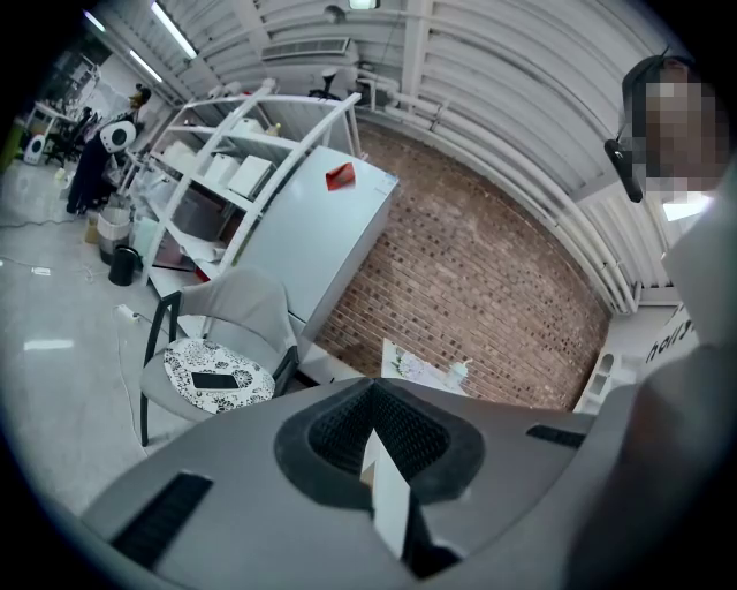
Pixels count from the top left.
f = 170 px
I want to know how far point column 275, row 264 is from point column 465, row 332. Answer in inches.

59.0

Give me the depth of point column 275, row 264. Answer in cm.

80.2

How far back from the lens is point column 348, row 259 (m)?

0.851

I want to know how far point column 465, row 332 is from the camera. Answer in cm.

137.7

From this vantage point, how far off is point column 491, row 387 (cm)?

134.5

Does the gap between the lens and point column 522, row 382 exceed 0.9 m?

yes

